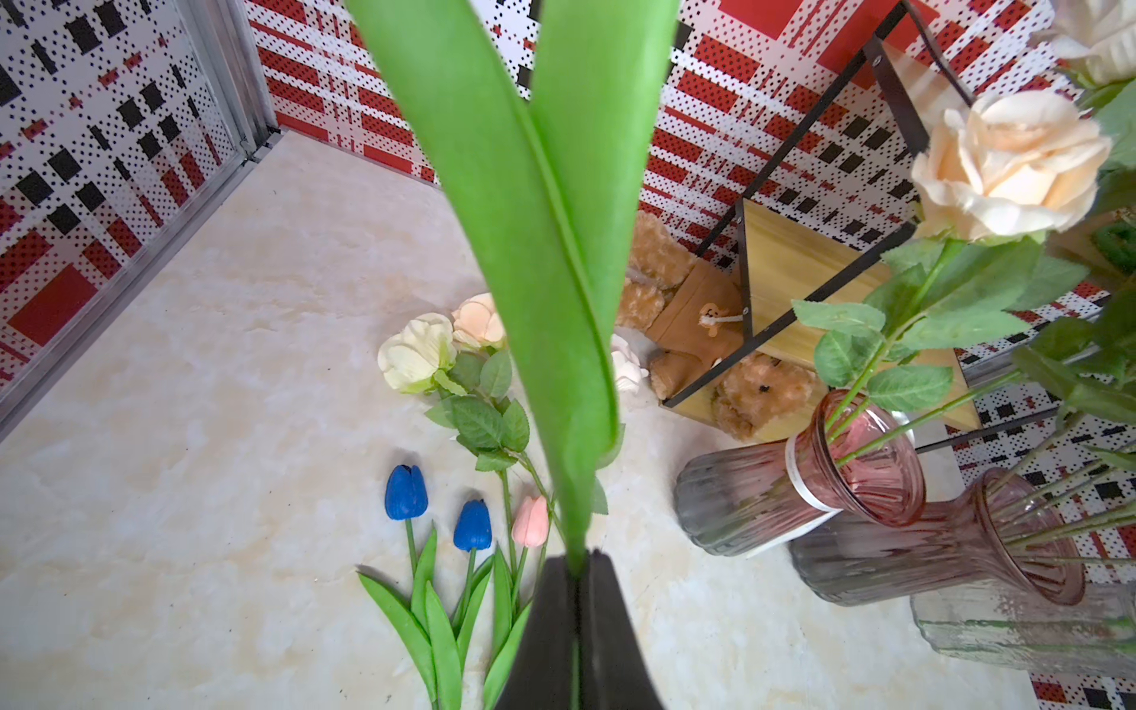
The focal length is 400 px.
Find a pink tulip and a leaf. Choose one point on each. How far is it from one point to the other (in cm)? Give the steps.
Pink tulip: at (530, 528), depth ≈ 37.9 cm
Leaf: at (909, 388), depth ≈ 26.8 cm
Offset in the image plane ≈ 29.8 cm
Depth offset = 37.9 - 26.8 = 11.1 cm
Straight-line distance = √(offset in the image plane² + depth offset²) = √(29.8² + 11.1²) = 31.8 cm
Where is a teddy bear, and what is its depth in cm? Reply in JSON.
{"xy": [680, 302], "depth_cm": 48.8}
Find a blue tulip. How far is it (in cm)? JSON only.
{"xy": [471, 533], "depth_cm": 36.4}
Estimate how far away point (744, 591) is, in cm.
44.6
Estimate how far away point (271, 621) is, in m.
0.314
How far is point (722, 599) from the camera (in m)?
0.436
